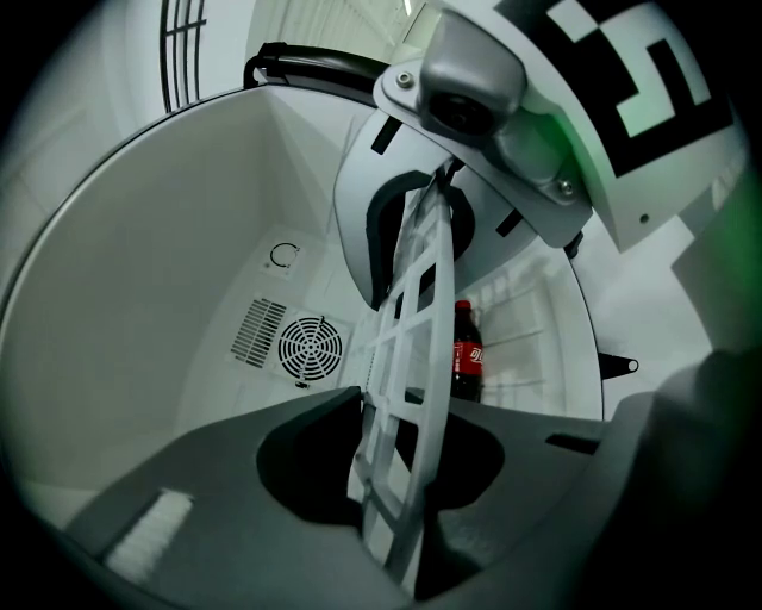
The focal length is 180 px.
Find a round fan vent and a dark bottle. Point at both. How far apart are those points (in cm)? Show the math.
Round fan vent: pixel (311, 343), depth ≈ 21.6 cm
Dark bottle: pixel (467, 348), depth ≈ 23.8 cm
Difference across the image ≈ 21.2 cm
Depth difference = 23.8 - 21.6 = 2.2 cm
Total distance = sqrt(difference across the image^2 + depth difference^2) = sqrt(21.2^2 + 2.2^2) = 21.3 cm
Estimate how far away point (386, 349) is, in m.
0.11
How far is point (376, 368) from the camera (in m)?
0.10
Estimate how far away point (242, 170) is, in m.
0.14
